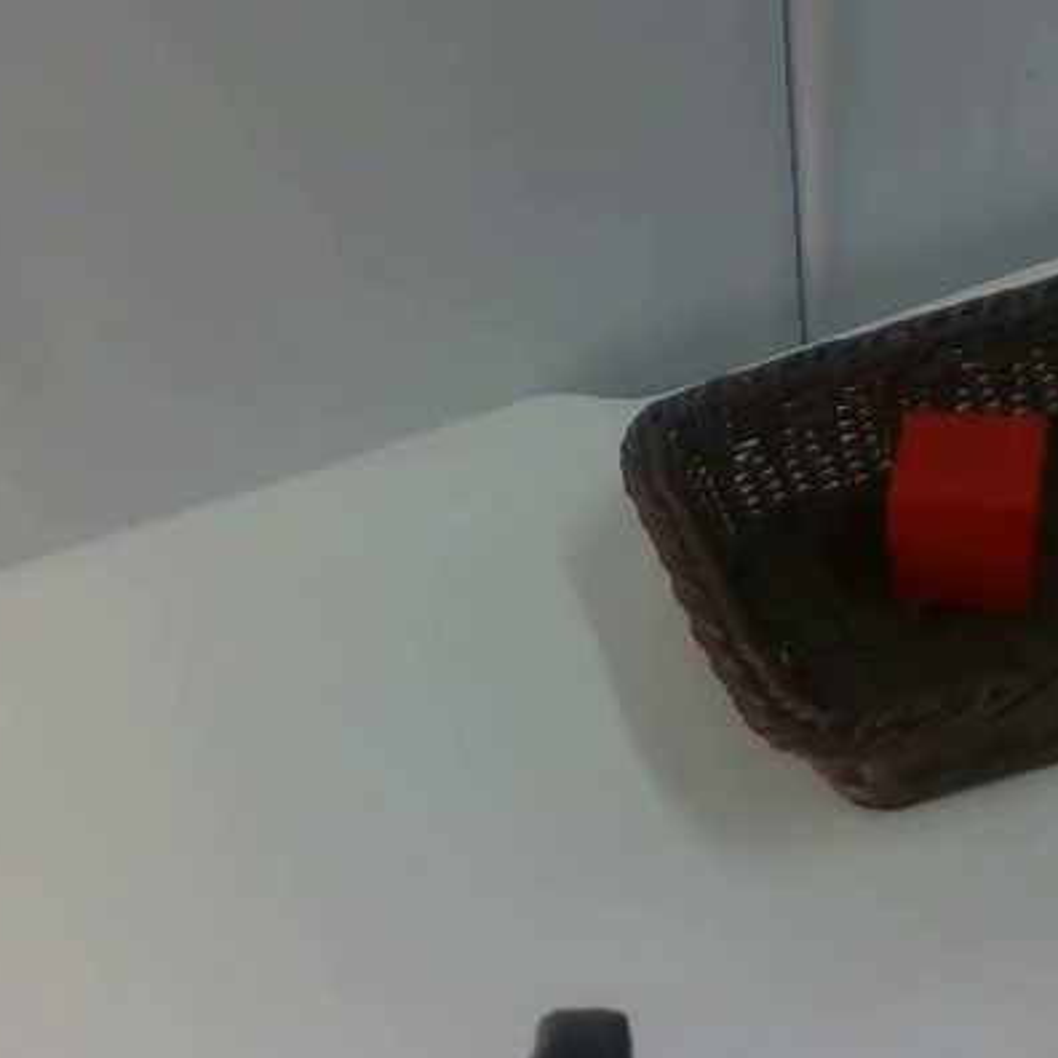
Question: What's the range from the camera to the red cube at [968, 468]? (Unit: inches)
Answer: 22.2

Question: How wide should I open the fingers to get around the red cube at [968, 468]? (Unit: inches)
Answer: 1.9

